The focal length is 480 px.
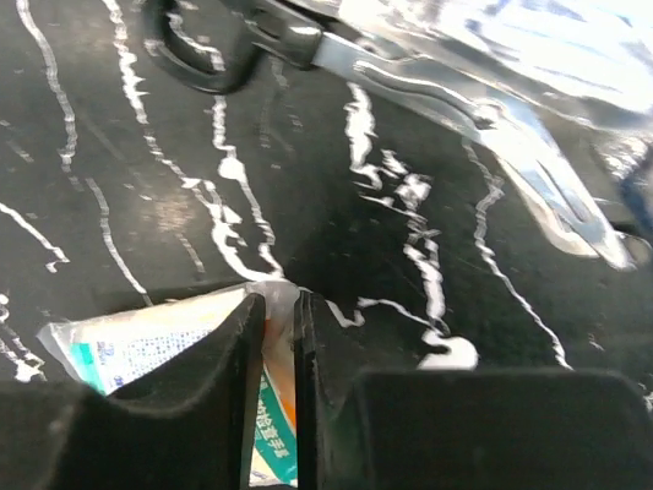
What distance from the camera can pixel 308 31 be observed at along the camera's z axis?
0.118 m

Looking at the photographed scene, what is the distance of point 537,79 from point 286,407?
0.376 ft

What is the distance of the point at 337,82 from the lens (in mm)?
126

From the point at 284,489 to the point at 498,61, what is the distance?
7.21 inches

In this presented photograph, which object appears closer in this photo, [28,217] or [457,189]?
[457,189]

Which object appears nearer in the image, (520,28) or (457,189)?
(520,28)

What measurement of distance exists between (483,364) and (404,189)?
6.4 cm

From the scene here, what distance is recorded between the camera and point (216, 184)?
146 mm

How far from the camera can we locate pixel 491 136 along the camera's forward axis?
4.79 inches

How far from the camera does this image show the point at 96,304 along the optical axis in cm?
18.0

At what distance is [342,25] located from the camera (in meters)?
0.116

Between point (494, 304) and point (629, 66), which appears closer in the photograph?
point (629, 66)

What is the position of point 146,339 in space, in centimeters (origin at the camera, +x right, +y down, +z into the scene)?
(-6.0, 3.2, 15.8)

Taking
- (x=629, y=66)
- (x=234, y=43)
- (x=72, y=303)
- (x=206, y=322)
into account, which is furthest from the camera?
(x=72, y=303)

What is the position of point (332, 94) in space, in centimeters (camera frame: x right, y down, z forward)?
(0.2, -4.0, 12.8)

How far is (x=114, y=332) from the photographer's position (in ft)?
0.530

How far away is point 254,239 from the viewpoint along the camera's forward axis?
152 millimetres

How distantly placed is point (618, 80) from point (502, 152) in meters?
0.029

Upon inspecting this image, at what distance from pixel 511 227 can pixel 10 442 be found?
127 mm

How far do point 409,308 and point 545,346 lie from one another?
42 millimetres

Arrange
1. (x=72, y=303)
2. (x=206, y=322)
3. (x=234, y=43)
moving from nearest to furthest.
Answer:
(x=234, y=43) < (x=206, y=322) < (x=72, y=303)

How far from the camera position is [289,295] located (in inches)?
6.17

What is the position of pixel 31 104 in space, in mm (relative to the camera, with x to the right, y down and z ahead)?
(-93, -44, 147)
